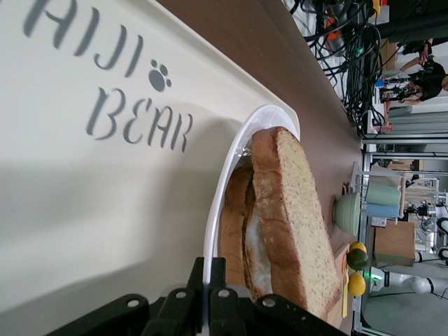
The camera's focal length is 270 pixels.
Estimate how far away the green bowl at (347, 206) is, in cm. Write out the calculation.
Actual span: about 10.2 cm
Opposite edges: (345, 231), (348, 193)
Span in pixels = sqrt((348 - 345)^2 + (231 - 193)^2) = 38 px
Distance = focal length * actual span / span in pixels = 270 * 10.2 / 38 = 72.5 cm
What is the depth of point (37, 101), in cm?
11.6
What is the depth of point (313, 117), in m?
0.522
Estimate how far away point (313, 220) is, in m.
0.200
